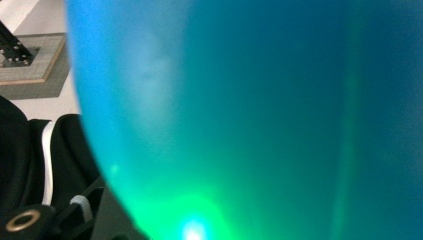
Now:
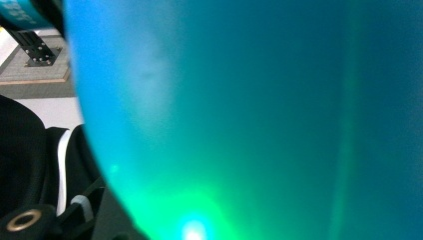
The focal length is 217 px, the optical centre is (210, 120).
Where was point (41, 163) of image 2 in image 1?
[25, 153]
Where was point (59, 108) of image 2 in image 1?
[39, 109]
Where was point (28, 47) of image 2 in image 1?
[3, 46]
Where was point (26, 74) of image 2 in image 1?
[1, 75]
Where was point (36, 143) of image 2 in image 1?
[19, 134]
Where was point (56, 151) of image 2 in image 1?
[40, 142]
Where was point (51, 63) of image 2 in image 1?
[28, 63]
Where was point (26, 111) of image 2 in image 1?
[7, 104]
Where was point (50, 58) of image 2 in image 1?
[27, 58]
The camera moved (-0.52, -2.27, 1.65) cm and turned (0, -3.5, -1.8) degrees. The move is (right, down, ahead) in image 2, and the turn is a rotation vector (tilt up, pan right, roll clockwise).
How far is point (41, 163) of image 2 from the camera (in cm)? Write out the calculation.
Same point in image 1: (25, 153)
Lens distortion: small
Without the rotation = (25, 153) rotated by (0, 3.5, 1.8) degrees = (46, 146)
Disparity in y = 146 - 163 = -17 px
Pixels from centre = 146 - 120 = 26 px
Depth = (focal length × move down - pixels from centre × move ahead) / disparity = (217 × (-2.27) - 26 × 1.65) / (-17) = (-492.59 - 42.9) / (-17) = -535.49 / (-17) = 31.5 cm
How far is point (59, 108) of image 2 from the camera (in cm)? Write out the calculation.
Same point in image 1: (39, 109)
Lens distortion: small
Without the rotation = (39, 109) rotated by (0, 3.5, 1.8) degrees = (60, 105)
Disparity in y = 105 - 108 = -3 px, too small to triangulate
Estimated depth ≈ 125.5 cm
